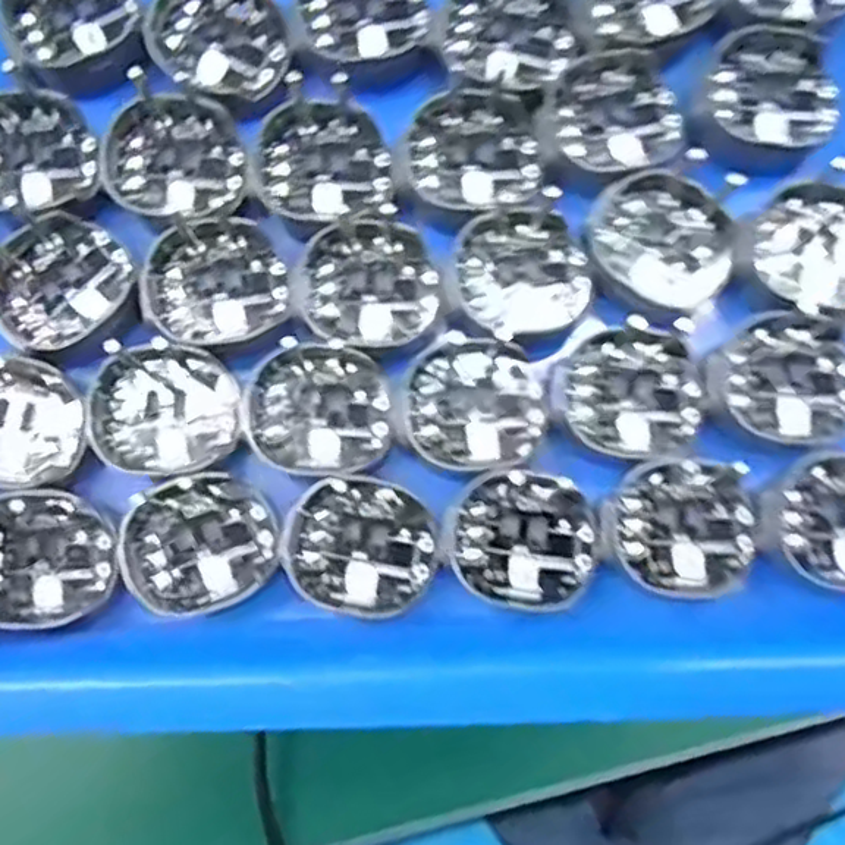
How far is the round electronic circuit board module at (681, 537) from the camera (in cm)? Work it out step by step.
Opposite edges: (606, 526), (756, 526)
Real span ~ 2.8 cm
Span in the image = 756 - 606 = 150 px
Focal length ~ 890 px
Depth = focal length * real span / span in the image = 890 * 2.8 / 150 = 16.6 cm
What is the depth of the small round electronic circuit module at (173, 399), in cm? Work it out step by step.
Opposite edges: (86, 407), (239, 407)
Real span ~ 3.0 cm
Span in the image = 239 - 86 = 153 px
Depth = focal length * real span / span in the image = 890 * 3.0 / 153 = 17.5 cm
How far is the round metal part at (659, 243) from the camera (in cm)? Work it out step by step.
Opposite edges: (584, 241), (735, 241)
Real span ~ 3.0 cm
Span in the image = 735 - 584 = 151 px
Depth = focal length * real span / span in the image = 890 * 3.0 / 151 = 17.7 cm
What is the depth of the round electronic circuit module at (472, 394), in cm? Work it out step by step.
Opposite edges: (398, 404), (546, 404)
Real span ~ 2.9 cm
Span in the image = 546 - 398 = 148 px
Depth = focal length * real span / span in the image = 890 * 2.9 / 148 = 17.4 cm
